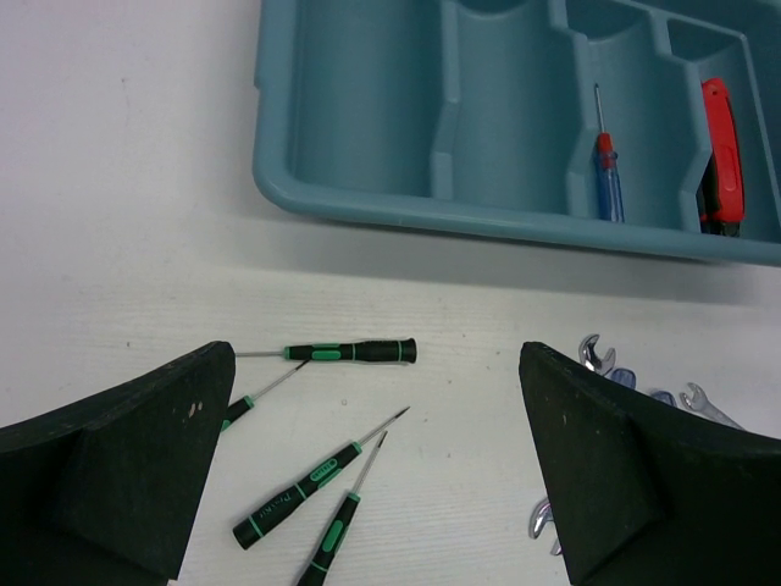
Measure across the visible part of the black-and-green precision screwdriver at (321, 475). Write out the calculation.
Real size ~ 14.5 cm
Opposite edges: (238, 540), (408, 407)
Apparent size = sqrt((408 - 238)**2 + (540 - 407)**2) = 216 px
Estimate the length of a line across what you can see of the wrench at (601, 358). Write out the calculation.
Real size ~ 3.7 cm
Opposite edges: (582, 341), (612, 369)
Apparent size = sqrt((612 - 582)**2 + (369 - 341)**2) = 41 px
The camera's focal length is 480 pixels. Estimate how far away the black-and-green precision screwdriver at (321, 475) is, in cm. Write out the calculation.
Depth = focal length * real size / apparent size = 480 * 14.5 / 216 = 32.2 cm
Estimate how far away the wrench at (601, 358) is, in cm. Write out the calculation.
Depth = focal length * real size / apparent size = 480 * 3.7 / 41 = 43.3 cm
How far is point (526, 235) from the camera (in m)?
0.33
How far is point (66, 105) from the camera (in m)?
0.35
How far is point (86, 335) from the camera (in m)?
0.32
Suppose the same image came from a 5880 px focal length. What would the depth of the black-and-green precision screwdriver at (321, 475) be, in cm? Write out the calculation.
Depth = focal length * real size / apparent size = 5880 * 14.5 / 216 = 394.7 cm
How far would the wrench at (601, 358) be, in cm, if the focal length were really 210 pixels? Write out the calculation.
Depth = focal length * real size / apparent size = 210 * 3.7 / 41 = 19.0 cm
